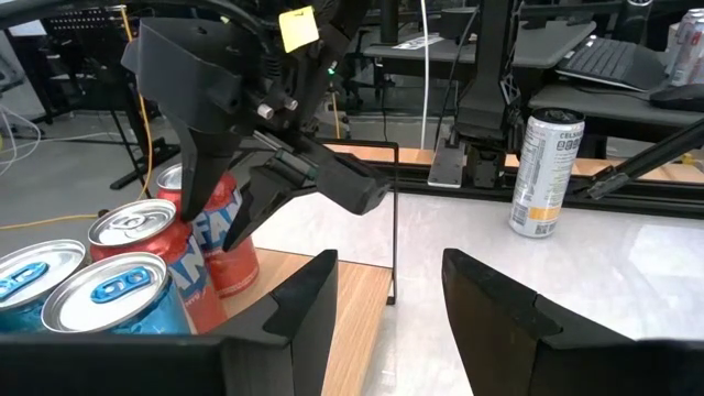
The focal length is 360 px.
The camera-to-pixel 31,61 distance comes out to 307.1 centimeters.
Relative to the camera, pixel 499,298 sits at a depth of 7.2 centimeters.
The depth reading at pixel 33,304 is 16.2 centimeters.
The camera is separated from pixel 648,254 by 40.7 centimeters.
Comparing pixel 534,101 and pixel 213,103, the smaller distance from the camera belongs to pixel 213,103.
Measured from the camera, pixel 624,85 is 70.3 centimeters away.
